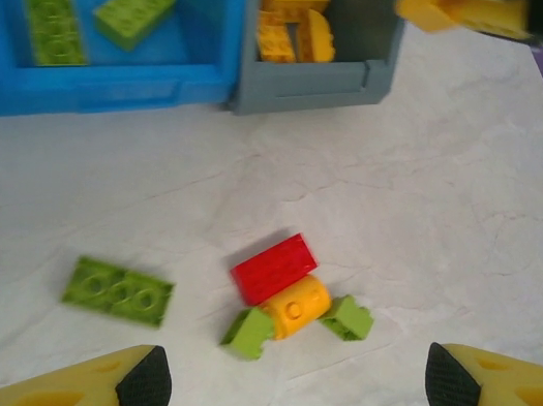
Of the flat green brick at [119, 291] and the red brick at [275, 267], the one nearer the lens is the flat green brick.
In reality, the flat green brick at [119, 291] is 3.1 centimetres wide.
